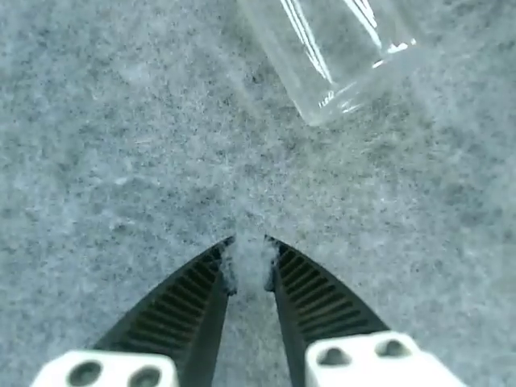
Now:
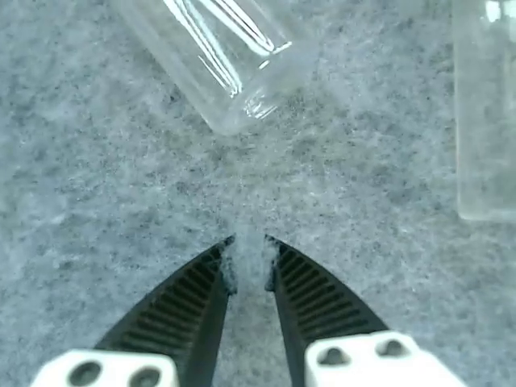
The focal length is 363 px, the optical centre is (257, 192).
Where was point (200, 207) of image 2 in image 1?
[265, 194]
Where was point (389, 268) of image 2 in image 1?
[447, 287]
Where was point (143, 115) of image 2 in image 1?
[222, 91]
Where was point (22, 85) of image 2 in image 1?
[104, 40]
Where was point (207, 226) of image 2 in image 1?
[269, 213]
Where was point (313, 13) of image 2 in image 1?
[414, 17]
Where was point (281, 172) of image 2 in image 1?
[354, 172]
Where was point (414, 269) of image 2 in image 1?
[472, 293]
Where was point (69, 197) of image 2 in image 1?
[134, 160]
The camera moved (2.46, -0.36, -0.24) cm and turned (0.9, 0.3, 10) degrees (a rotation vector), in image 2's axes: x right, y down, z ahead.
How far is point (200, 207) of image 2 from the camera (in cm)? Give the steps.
Match in image 1: (265, 194)
Lens distortion: small
Corrected for the turn = (265, 194) rotated by (-0.9, -0.3, -10) degrees = (264, 198)
Parallax in x = 264 - 200 = 64 px
Pixels from centre = 264 - 257 = 7 px
Depth = (focal length * move right - pixels from centre * move ahead) / parallax = (363 * 2.46 - 7 * (-0.24)) / 64 = (892.98 - (-1.68)) / 64 = 894.66 / 64 = 14.0 cm
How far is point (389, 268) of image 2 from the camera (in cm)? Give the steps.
Match in image 1: (447, 287)
Lens distortion: small
Corrected for the turn = (447, 287) rotated by (-0.9, -0.3, -10) degrees = (459, 258)
Parallax in x = 459 - 389 = 70 px
Pixels from centre = 459 - 257 = 202 px
Depth = (focal length * move right - pixels from centre * move ahead) / parallax = (363 * 2.46 - 202 * (-0.24)) / 70 = (892.98 - (-48.48)) / 70 = 941.46 / 70 = 13.4 cm
